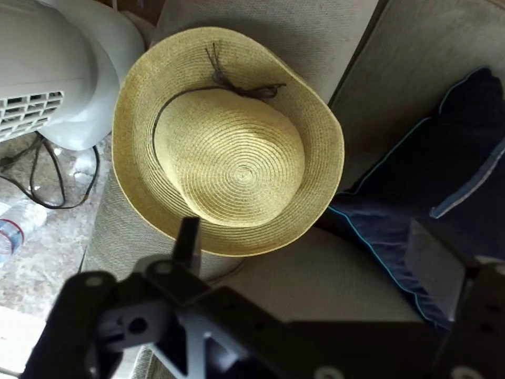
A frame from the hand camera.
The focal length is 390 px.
1. Judging by the image, how wide do you think the hat is?
(a) 66.1 cm
(b) 32.1 cm
(b) 32.1 cm
2. Please report the distance between the lens and the hat.
(a) 69.9 cm
(b) 43.7 cm
(b) 43.7 cm
